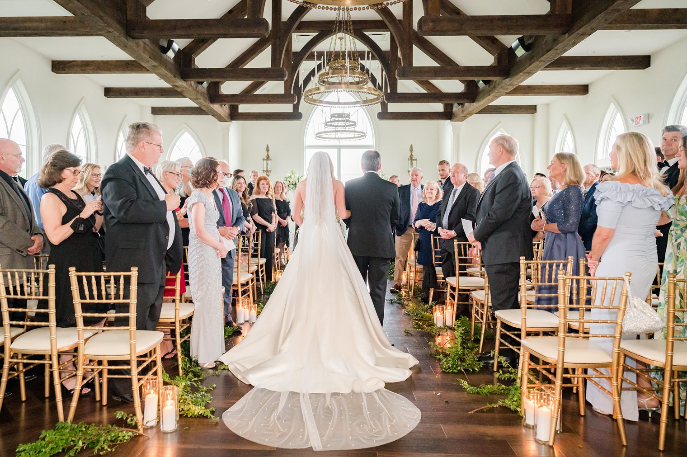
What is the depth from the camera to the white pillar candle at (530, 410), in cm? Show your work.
Edges: (529, 398), (529, 426)
Actual size parallel to the image plane: about 17.8 cm
Size in pixels = 426 - 398 = 28 px
Focal length: about 460 px
Distance from the camera = focal length * actual size / size in pixels = 460 * 17.8 / 28 = 292.4 cm
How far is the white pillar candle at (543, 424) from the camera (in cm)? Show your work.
Edges: (544, 406), (542, 442)
Actual size parallel to the image plane: about 21.2 cm
Size in pixels = sqrt((544 - 542)^2 + (442 - 406)^2) = 36 px
Distance from the camera = focal length * actual size / size in pixels = 460 * 21.2 / 36 = 270.9 cm
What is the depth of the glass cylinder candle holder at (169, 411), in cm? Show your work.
Edges: (169, 385), (168, 432)
Actual size parallel to the image plane: about 28.8 cm
Size in pixels = sqrt((169 - 168)^2 + (432 - 385)^2) = 47 px
Distance from the camera = focal length * actual size / size in pixels = 460 * 28.8 / 47 = 281.9 cm
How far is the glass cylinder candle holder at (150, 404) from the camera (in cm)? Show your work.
Edges: (150, 377), (150, 426)
Actual size parallel to the image plane: about 30.9 cm
Size in pixels = 426 - 377 = 49 px
Distance from the camera = focal length * actual size / size in pixels = 460 * 30.9 / 49 = 290.1 cm
